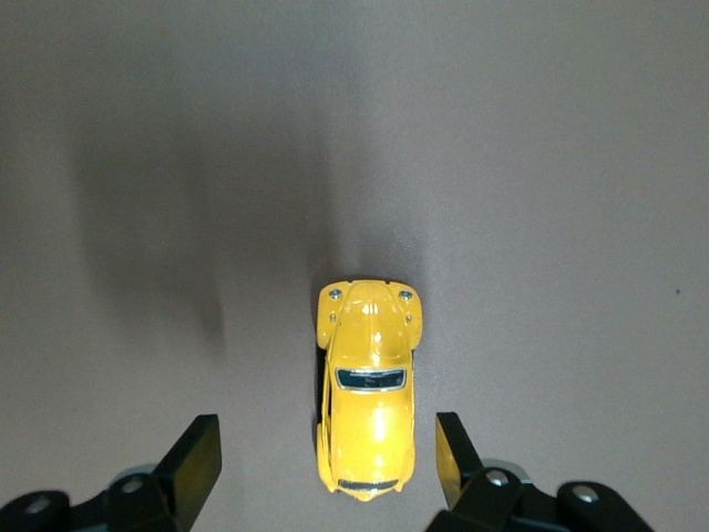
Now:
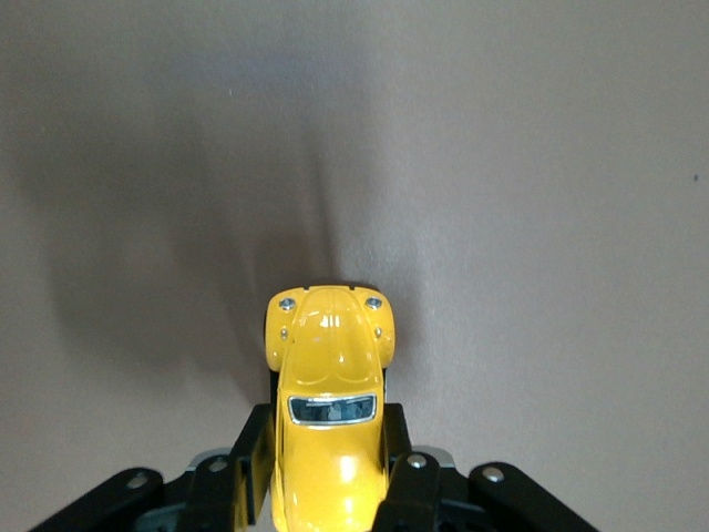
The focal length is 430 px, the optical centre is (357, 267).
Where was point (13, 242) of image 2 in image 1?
[139, 330]
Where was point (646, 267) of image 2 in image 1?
[633, 363]
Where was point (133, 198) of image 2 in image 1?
[230, 300]
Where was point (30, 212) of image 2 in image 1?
[153, 308]
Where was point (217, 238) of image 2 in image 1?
[293, 332]
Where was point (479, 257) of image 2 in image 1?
[497, 352]
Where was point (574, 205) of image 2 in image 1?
[576, 313]
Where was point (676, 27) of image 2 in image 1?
[661, 177]
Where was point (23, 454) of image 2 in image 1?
hidden
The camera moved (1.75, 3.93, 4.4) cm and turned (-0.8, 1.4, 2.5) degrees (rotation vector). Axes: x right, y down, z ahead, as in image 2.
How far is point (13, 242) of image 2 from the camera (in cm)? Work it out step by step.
Same point in image 1: (139, 330)
Lens distortion: small
With the camera's turn undone = (139, 330) rotated by (0.8, -1.4, -2.5) degrees = (129, 334)
Disparity in x = 129 - 13 = 116 px
Pixels from centre = 129 - 357 = -228 px
Depth = (focal length * move right - pixels from centre * move ahead) / disparity = (430 * 1.75 - (-228) * 4.4) / 116 = (752.5 - (-1003.2)) / 116 = 1755.7 / 116 = 15.1 cm
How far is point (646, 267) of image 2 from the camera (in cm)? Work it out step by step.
Same point in image 1: (633, 363)
Lens distortion: small
With the camera's turn undone = (633, 363) rotated by (0.8, -1.4, -2.5) degrees = (621, 344)
Disparity in y = 344 - 267 = 77 px
Pixels from centre = 344 - 267 = 77 px
Depth = (focal length * move down - pixels from centre * move ahead) / disparity = (430 * 3.93 - 77 * 4.4) / 77 = (1689.9 - 338.8) / 77 = 1351.1 / 77 = 17.5 cm
